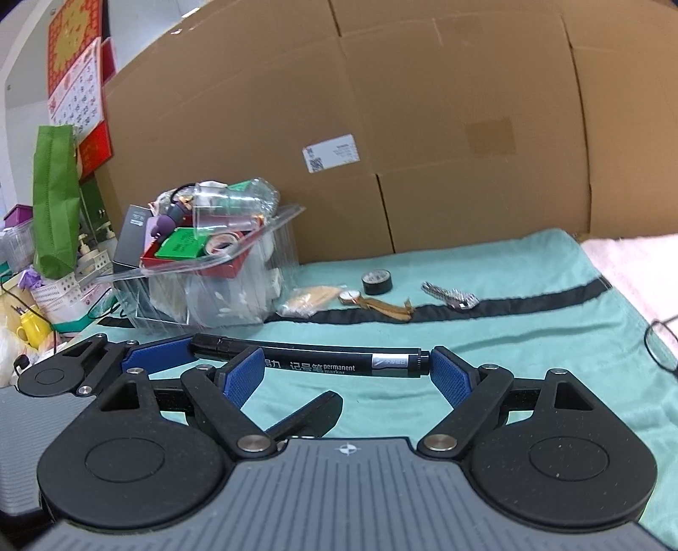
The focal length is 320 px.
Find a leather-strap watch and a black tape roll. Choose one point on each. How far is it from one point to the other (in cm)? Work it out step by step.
Leather-strap watch: pixel (373, 302), depth ≈ 37.8 cm
Black tape roll: pixel (377, 282), depth ≈ 40.2 cm
Gap in the image plane ≈ 2.5 cm
Depth gap = 40.2 - 37.8 = 2.4 cm
Total distance = sqrt(gap in the image plane^2 + depth gap^2) = sqrt(2.5^2 + 2.4^2) = 3.5 cm
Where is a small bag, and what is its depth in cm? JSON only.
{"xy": [307, 302], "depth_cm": 39.7}
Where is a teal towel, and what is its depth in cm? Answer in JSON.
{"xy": [487, 339], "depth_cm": 26.8}
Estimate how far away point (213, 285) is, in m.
0.344
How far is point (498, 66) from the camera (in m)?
0.330
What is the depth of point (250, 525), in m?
0.035
